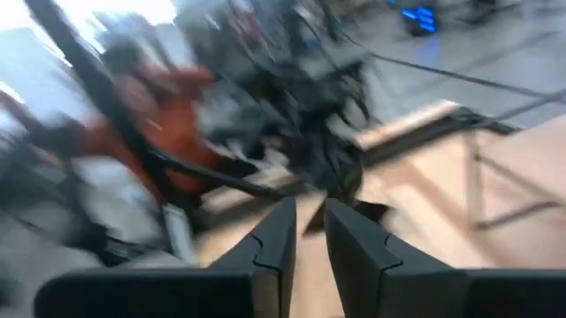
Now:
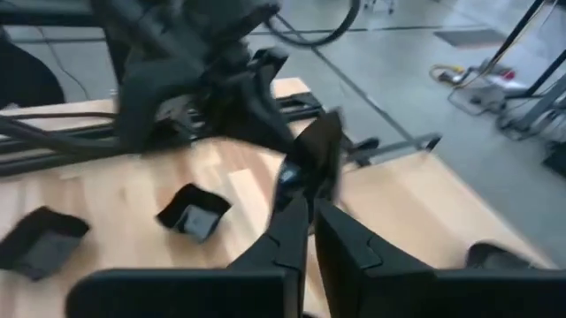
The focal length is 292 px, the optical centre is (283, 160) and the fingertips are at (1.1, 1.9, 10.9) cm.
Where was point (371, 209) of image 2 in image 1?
[533, 165]
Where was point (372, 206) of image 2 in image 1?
[533, 162]
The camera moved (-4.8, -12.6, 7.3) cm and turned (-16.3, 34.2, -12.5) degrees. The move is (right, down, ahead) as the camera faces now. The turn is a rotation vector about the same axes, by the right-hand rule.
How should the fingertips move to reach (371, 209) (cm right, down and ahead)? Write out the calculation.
Match in image 1: (533, 165)
Lens distortion: small
With the camera's turn undone = (533, 165) rotated by (16.3, -34.2, 12.5) degrees = (320, 113)
Shift in y = 113 - 209 = -96 px
Pixels from centre = 113 - 160 = -47 px
Depth = (focal length · move down - pixels from centre · move ahead) / shift = (292 · (-12.6) - (-47) · 7.3) / (-96) = (-3679.2 - (-343.1)) / (-96) = -3336.1 / (-96) = 34.8 cm
Right of the camera = (x - centre x) · depth / focal length = (371 - 283) · 34.8 / 292 = 10.5 cm
Down from the camera = (y - centre y) · depth / focal length = (209 - 160) · 34.8 / 292 = 5.8 cm
Offset = (right, down, depth) - fingertips = (10.5, 5.8, 34.8) - (1.1, 1.9, 10.9) = (9.4, 3.9, 23.9) cm
If I closed now, would that point be between the fingertips? no
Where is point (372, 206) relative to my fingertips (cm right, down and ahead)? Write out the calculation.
Match in image 1: (533, 162)
Lens distortion: small
With the camera's turn undone = (533, 162) rotated by (16.3, -34.2, 12.5) degrees = (321, 111)
Shift in y = 111 - 206 = -95 px
Pixels from centre = 111 - 160 = -49 px
Depth = (focal length · move down - pixels from centre · move ahead) / shift = (292 · (-12.6) - (-49) · 7.3) / (-95) = (-3679.2 - (-357.7)) / (-95) = -3321.5 / (-95) = 35.0 cm
Right of the camera = (x - centre x) · depth / focal length = (372 - 283) · 35.0 / 292 = 10.7 cm
Down from the camera = (y - centre y) · depth / focal length = (206 - 160) · 35.0 / 292 = 5.5 cm
Offset = (right, down, depth) - fingertips = (10.7, 5.5, 35.0) - (1.1, 1.9, 10.9) = (9.6, 3.6, 24.1) cm
If I closed now, would that point be between the fingertips? no
